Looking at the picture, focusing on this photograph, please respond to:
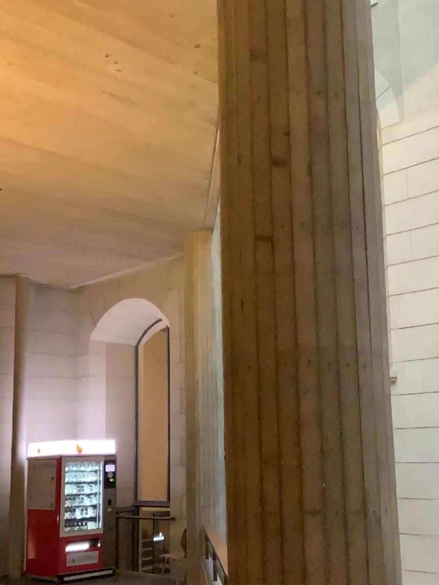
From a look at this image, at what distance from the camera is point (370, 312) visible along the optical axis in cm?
247

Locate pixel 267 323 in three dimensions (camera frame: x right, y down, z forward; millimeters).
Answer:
(146, 95, 2443)

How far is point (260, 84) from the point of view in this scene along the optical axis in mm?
2612

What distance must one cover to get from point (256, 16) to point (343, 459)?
4.79 ft

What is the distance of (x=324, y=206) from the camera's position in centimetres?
247

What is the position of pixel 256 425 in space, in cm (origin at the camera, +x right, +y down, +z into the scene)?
(11, 40, 240)

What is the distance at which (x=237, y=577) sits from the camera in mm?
2378

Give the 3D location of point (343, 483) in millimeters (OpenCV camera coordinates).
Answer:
(358, 550, 2300)

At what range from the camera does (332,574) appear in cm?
225

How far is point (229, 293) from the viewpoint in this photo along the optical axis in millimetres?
2549

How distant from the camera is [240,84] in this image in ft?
8.87

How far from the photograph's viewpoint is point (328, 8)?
2613 millimetres

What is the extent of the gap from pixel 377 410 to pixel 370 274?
0.42m

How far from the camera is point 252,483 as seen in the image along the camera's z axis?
238 cm

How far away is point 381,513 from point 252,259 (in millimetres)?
863
